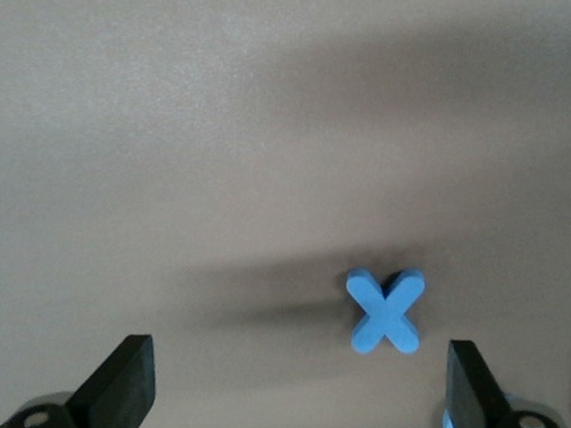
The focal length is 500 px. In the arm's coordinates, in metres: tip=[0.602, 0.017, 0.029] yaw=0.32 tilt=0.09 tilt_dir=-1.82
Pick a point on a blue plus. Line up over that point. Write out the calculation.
Blue plus: at (384, 320)
Spot straight below the gripper: (310, 316)
Error right in the picture ≈ 0.029 m
Error up in the picture ≈ 0.002 m
Picture right, in the arm's axes = (cos(yaw), sin(yaw)) = (cos(0.32), sin(0.32)) = (0.949, 0.315)
Picture up, in the arm's axes = (-sin(yaw), cos(yaw)) = (-0.315, 0.949)
Move = error right × picture right + error up × picture up = 0.029 × (0.949, 0.315) + 0.002 × (-0.315, 0.949) = (0.027, 0.011) m
Target = tip + move = (0.602, 0.017) + (0.027, 0.011) = (0.629, 0.028) m
Length of the move = √(0.027² + 0.011²) = 0.029 m
Lined up before the move (within 0.02 m)? 0.029 ≥ 0.02, so no
